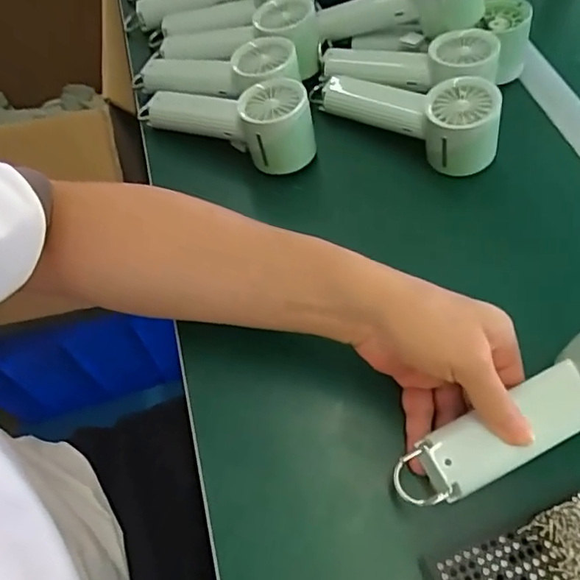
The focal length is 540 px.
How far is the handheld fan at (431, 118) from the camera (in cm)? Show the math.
Endpoints: (310, 100), (502, 101)
Physical size: about 18.0 cm
Size in pixels = sqrt((502 - 310)^2 + (101 - 100)^2) = 192 px
Depth = focal length * physical size / size in pixels = 540 * 18.0 / 192 = 50.6 cm
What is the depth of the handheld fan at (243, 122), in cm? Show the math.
Endpoints: (148, 125), (310, 107)
Physical size: about 15.3 cm
Size in pixels = sqrt((310 - 148)^2 + (125 - 107)^2) = 163 px
Depth = focal length * physical size / size in pixels = 540 * 15.3 / 163 = 50.7 cm
